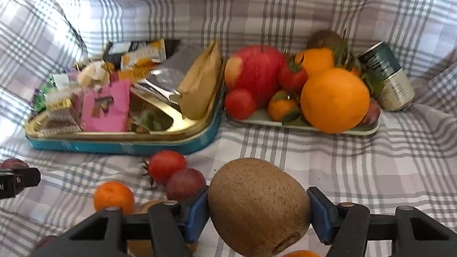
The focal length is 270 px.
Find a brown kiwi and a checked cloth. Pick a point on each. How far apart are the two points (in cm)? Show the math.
Brown kiwi: at (259, 206), depth ≈ 10.6 cm
Checked cloth: at (434, 160), depth ≈ 26.7 cm
Offset across the image ≈ 20.4 cm
Depth offset = 26.7 − 10.6 = 16.1 cm
Total distance = √(offset across the image² + depth offset²) = √(20.4² + 16.1²) = 26.0 cm
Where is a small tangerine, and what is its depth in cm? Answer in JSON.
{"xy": [114, 197], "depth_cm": 20.7}
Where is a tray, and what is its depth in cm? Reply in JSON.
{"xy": [362, 130], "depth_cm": 29.2}
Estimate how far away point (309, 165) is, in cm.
27.0
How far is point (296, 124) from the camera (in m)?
0.298
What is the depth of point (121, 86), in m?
0.305
